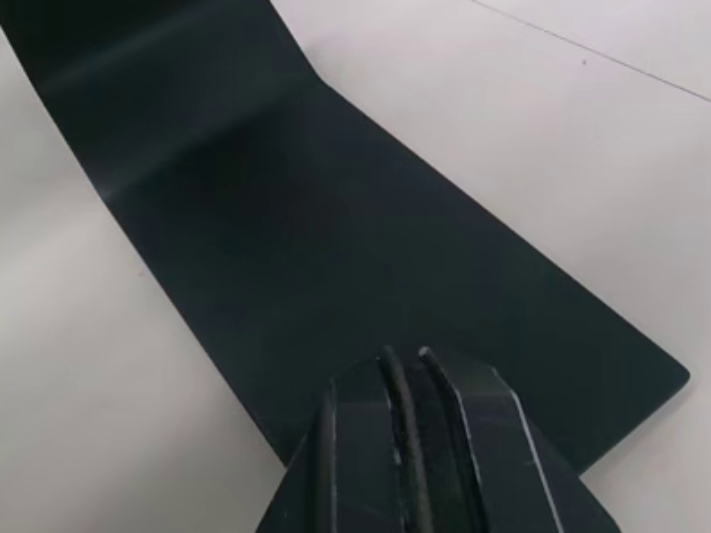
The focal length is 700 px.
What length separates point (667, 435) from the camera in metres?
0.11

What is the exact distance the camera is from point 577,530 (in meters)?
0.06

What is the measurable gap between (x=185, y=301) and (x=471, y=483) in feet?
0.27

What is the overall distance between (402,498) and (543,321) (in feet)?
0.20

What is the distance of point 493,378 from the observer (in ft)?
0.25

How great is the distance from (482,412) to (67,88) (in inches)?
4.54

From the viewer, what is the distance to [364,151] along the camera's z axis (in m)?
0.15

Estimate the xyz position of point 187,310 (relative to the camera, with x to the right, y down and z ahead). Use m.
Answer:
(-0.031, 0.008, 0.130)

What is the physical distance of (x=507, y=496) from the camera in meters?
0.06

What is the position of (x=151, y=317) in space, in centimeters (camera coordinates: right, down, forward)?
(-3.9, 1.0, 13.3)

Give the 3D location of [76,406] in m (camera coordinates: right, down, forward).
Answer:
(-0.051, 0.025, 0.124)

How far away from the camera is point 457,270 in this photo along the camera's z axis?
0.12 metres

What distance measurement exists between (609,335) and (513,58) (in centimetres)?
9.5

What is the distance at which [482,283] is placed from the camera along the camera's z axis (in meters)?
0.12

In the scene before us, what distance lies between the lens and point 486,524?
0.196 feet

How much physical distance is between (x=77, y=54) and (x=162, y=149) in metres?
0.03

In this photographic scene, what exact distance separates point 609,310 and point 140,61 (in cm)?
10.8

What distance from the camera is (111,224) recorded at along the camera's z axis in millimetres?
152
